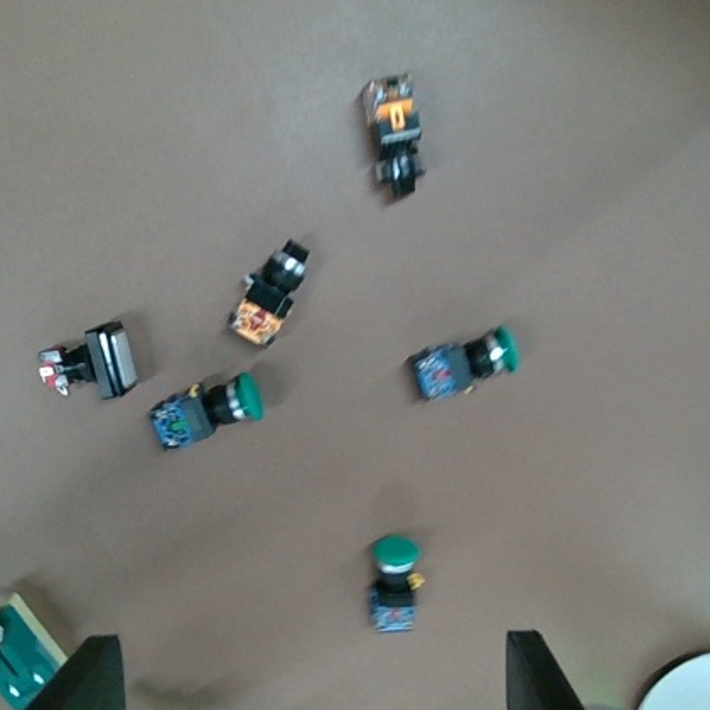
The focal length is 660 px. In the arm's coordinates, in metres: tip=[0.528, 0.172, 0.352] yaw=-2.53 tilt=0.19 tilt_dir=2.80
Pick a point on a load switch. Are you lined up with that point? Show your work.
Load switch: pixel (0, 651)
Where the gripper would land: (288, 363)
Offset right in the image ≈ -0.227 m
Offset up in the image ≈ -0.205 m
Image right, in the arm's axes = (cos(yaw), sin(yaw)) = (cos(-2.53), sin(-2.53)) = (-0.819, -0.574)
Image up, in the arm's axes = (-sin(yaw), cos(yaw)) = (0.574, -0.819)
Move = offset right · image right + offset up · image up = -0.227 · (-0.819, -0.574) + (-0.205) · (0.574, -0.819) = (0.068, 0.298) m
New position = tip + move = (0.528, 0.172) + (0.068, 0.298) = (0.596, 0.470) m
Distance to move = √(0.068² + 0.298²) = 0.306 m
Lined up (within 0.02 m)? 0.306 ≥ 0.02, so no
